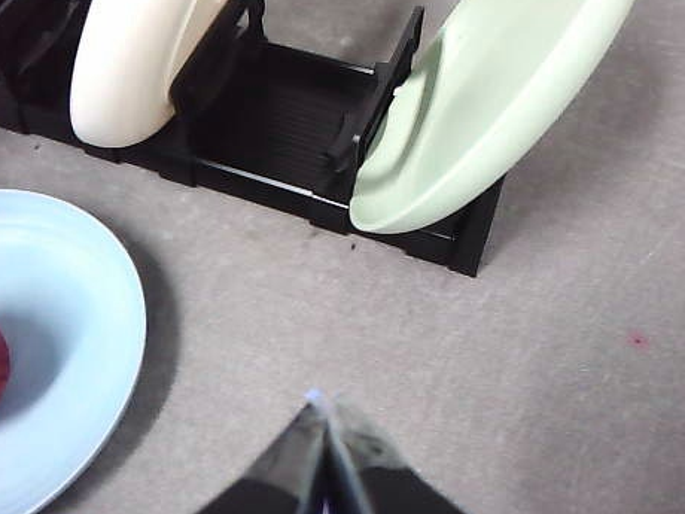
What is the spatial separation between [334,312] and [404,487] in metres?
0.28

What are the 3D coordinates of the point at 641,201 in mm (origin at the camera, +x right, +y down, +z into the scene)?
(175, -32, 400)

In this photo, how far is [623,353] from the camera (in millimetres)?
352

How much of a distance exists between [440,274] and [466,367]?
5.7 cm

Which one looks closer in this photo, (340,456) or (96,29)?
(340,456)

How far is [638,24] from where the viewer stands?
47.7 cm

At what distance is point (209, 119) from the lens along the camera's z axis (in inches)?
16.33

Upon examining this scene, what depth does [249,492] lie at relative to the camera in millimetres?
90

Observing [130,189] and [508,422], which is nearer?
[508,422]

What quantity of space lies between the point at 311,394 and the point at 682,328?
19.8cm

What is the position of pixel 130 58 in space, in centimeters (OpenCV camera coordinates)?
(-9.1, -8.5, 29.1)

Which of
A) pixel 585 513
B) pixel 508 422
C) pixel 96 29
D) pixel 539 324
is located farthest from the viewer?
pixel 539 324

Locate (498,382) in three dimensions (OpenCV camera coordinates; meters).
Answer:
(0.080, 0.065, 0.346)

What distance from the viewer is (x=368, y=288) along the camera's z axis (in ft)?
1.24

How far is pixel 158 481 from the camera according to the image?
1.061ft

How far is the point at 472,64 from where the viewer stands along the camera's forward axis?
15.34 inches

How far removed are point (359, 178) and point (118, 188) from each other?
15.1 centimetres

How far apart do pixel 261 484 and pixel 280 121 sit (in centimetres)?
36.4

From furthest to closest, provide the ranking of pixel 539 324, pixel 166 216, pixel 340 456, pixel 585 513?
pixel 166 216
pixel 539 324
pixel 585 513
pixel 340 456

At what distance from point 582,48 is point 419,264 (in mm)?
167

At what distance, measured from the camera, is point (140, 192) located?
1.361 ft

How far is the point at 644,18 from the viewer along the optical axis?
48.0 centimetres
